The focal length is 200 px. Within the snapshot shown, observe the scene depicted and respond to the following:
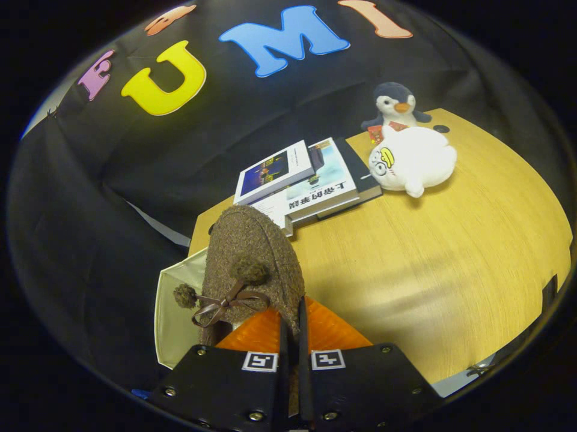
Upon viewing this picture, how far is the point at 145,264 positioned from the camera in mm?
788

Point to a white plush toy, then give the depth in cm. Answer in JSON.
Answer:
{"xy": [415, 159], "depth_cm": 30.5}

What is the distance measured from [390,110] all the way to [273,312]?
483mm

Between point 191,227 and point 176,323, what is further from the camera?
point 191,227

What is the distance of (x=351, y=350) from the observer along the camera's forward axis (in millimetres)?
64

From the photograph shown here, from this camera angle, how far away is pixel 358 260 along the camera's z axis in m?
0.35

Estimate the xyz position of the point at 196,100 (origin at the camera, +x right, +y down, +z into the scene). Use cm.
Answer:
(-32.7, -47.1, 52.4)

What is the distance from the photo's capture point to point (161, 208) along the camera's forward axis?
898 millimetres

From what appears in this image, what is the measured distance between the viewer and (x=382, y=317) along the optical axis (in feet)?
0.87

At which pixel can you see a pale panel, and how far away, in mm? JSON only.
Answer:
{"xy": [174, 312], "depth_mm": 344}

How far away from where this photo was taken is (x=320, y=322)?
0.10 meters

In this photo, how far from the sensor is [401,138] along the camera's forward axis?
325 mm

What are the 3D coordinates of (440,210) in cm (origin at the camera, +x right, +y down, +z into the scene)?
(30.2, -1.7, 31.0)

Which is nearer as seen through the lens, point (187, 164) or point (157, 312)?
point (157, 312)

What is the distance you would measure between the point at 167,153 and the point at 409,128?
0.83 metres

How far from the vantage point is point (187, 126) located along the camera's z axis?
0.60m

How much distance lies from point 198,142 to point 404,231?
75.1 centimetres

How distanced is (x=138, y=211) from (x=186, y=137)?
0.59m

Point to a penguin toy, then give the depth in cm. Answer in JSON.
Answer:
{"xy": [396, 105], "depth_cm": 32.3}

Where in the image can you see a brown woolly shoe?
(252, 264)

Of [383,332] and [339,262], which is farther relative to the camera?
[339,262]
